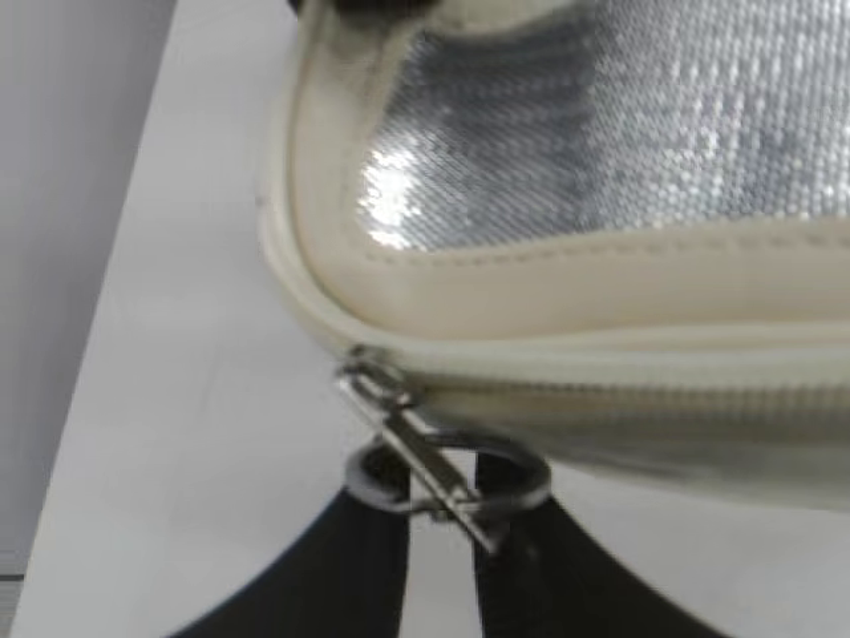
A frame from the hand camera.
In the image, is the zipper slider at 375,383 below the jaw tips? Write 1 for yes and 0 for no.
0
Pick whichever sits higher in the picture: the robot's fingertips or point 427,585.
the robot's fingertips
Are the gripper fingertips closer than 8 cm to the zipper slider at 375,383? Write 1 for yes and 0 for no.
1
